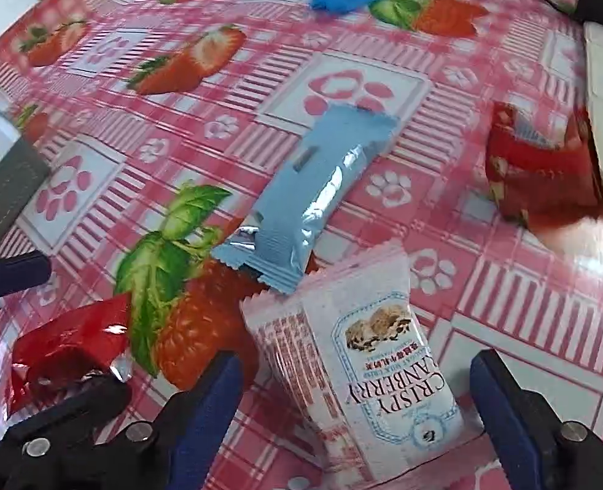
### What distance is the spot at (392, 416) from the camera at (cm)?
9.6cm

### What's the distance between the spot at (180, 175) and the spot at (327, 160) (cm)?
7.7cm

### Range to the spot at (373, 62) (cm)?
19.8cm

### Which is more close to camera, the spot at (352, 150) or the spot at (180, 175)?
the spot at (352, 150)

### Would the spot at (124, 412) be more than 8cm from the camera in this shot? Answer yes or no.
yes

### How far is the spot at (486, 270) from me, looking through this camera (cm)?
12.7cm

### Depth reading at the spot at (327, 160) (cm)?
14.5cm

